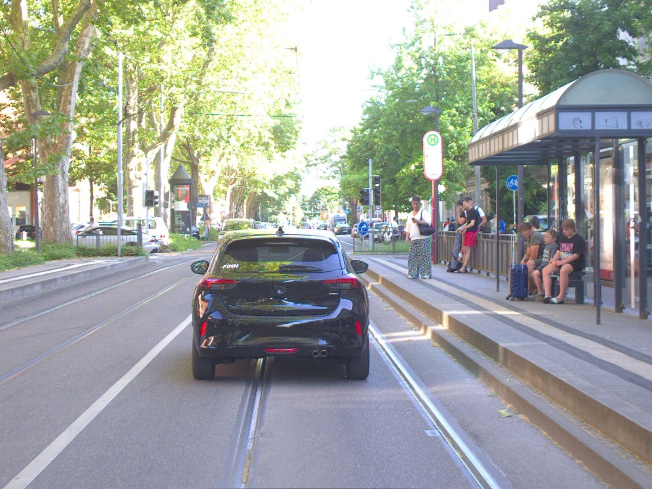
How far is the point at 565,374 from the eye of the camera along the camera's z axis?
1076 centimetres

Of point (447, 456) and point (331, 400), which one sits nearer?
point (447, 456)

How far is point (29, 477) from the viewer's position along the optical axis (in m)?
8.23

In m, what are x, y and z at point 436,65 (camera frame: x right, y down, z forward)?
(6.11, -9.86, 77.45)

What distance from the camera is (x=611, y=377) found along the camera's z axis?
10.6 meters

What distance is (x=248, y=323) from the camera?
41.2 ft

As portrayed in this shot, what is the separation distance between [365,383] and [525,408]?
2.34 m

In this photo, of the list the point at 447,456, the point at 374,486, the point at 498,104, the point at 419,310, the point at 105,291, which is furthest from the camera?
the point at 498,104

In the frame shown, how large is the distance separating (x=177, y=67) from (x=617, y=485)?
64887mm

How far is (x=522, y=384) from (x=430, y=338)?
606 centimetres

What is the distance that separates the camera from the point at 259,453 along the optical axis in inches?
373

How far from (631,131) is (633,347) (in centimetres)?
376

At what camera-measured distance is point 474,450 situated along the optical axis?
9.48 meters

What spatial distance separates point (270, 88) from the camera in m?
71.3

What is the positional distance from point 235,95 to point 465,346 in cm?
5651

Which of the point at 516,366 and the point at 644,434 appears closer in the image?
the point at 644,434

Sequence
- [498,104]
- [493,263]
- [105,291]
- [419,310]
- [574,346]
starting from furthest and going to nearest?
[498,104] > [493,263] > [105,291] > [419,310] > [574,346]

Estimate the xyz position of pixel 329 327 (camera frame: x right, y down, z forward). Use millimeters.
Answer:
(31, 731, 12474)

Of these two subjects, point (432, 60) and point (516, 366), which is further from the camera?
point (432, 60)

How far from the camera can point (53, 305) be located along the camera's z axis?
25.6 metres

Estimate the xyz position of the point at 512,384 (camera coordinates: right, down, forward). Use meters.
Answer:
(1.59, 1.19, 11.93)

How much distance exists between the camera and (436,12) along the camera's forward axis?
243 ft

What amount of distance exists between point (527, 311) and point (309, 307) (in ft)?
21.7
